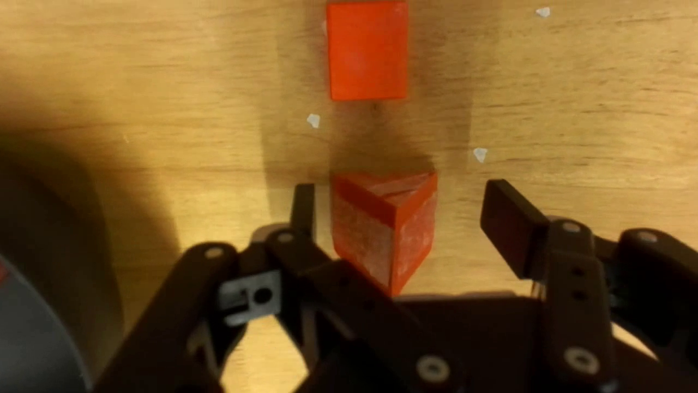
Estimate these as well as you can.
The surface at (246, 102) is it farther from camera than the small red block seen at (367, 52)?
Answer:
yep
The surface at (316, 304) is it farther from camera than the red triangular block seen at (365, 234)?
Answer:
nope
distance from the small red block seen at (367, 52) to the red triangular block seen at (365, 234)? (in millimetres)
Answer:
69 millimetres
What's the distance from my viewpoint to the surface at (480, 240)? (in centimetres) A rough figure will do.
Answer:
19 centimetres
